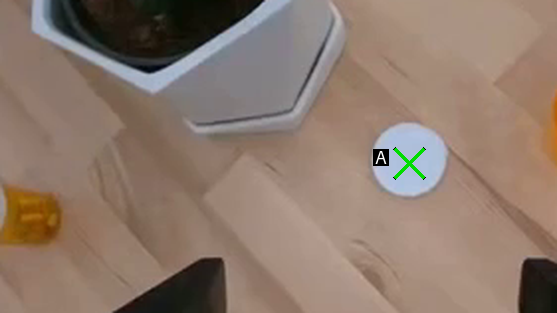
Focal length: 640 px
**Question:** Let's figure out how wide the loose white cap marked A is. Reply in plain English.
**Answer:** My estimate is 46 millimetres.

